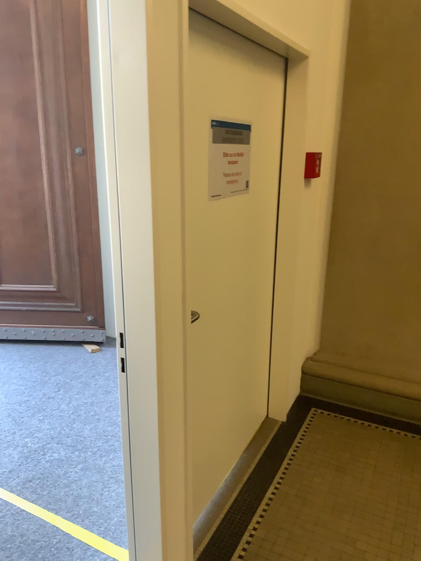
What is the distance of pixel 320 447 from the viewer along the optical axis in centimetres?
255

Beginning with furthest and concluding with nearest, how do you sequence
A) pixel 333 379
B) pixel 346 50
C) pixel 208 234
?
pixel 333 379, pixel 346 50, pixel 208 234

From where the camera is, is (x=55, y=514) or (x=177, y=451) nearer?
(x=177, y=451)

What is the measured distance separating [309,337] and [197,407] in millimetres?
1430

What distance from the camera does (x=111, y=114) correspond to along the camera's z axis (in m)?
1.19

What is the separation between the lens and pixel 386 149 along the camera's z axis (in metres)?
2.61

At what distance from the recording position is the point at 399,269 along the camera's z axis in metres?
2.72

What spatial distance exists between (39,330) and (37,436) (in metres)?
1.26

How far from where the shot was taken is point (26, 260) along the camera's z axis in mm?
3559

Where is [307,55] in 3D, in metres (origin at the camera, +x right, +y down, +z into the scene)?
(0.45, -1.03, 2.18)

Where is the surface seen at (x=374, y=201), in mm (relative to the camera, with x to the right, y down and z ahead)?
(959, -422, 2701)

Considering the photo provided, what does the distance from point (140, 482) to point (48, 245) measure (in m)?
2.44

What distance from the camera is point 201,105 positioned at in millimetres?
1605

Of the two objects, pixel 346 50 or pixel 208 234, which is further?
pixel 346 50

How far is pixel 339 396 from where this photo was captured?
2.98 meters

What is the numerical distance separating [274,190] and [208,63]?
2.86ft

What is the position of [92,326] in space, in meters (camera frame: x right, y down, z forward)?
(-0.93, 0.41, 3.67)

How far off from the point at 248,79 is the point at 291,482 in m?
1.88

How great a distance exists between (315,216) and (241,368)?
110 centimetres

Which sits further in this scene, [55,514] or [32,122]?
[32,122]

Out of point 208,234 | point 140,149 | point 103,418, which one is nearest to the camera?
point 140,149

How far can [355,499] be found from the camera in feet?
7.13

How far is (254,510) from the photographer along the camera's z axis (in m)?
2.10
